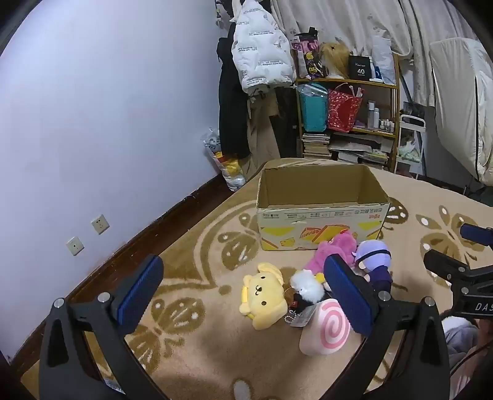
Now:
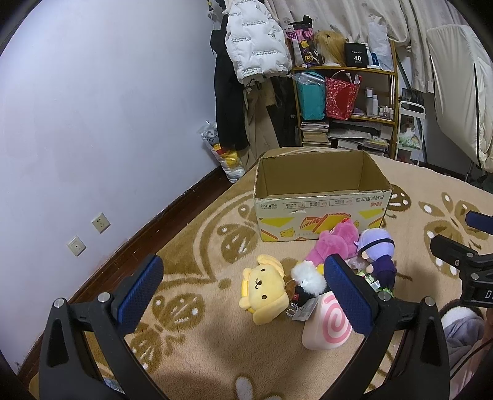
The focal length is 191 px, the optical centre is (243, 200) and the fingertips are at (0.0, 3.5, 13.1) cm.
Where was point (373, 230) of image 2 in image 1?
[371, 241]
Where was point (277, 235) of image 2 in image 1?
[278, 244]
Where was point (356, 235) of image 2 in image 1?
[354, 246]
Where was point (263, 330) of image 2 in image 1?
[262, 335]
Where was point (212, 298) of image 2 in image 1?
[212, 303]
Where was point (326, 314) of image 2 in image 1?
[324, 321]
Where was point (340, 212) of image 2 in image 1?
[339, 223]
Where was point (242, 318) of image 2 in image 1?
[241, 324]
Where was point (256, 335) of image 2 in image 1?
[255, 340]
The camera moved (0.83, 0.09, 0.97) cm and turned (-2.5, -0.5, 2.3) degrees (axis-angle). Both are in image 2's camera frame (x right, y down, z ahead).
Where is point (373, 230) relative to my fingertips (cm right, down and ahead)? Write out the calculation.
In image 1: (371, 241)
Lens distortion: too large to triangulate
Depth by eye ~ 25.4 cm
Right of the camera ~ 21.1 cm
Down from the camera ~ 4.7 cm
Offset = (right, down, depth) - fingertips = (21.1, 4.7, 25.4) - (0.0, 3.5, 13.1) = (21.1, 1.2, 12.3) cm
Between the fingers? no
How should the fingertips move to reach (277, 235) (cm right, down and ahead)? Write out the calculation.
In image 1: (278, 244)
Lens distortion: small
Without the rotation = (278, 244) rotated by (2.5, 0.5, -2.3) degrees = (281, 234)
Disparity in x = 281 - 277 = 4 px, too small to triangulate
Depth by eye ~ 34.5 cm
Right of the camera ~ 6.3 cm
Down from the camera ~ 6.5 cm
Offset = (right, down, depth) - fingertips = (6.3, 6.5, 34.5) - (0.0, 3.5, 13.1) = (6.3, 3.0, 21.4) cm
Between the fingers? no
